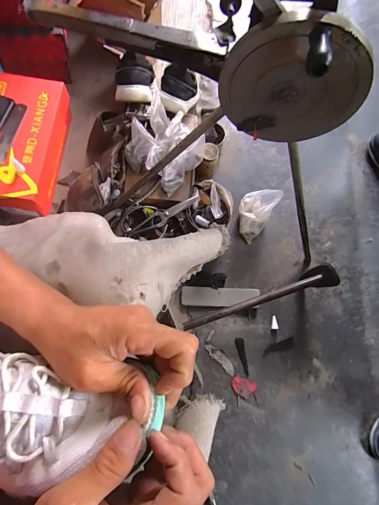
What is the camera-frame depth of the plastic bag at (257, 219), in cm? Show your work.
Opposite edges: (279, 190), (247, 243)
Actual span across the view ~ 15.2 cm
Span in pixels = sqrt((279 - 247)**2 + (243 - 190)**2) = 62 px
Focal length ~ 300 px
Depth = focal length * actual span / span in pixels = 300 * 15.2 / 62 = 73.5 cm
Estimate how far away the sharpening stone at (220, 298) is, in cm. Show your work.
Opposite edges: (181, 293), (260, 295)
Actual span across the view ~ 19.8 cm
Span in pixels = sqrt((260 - 181)**2 + (295 - 293)**2) = 79 px
Depth = focal length * actual span / span in pixels = 300 * 19.8 / 79 = 75.2 cm
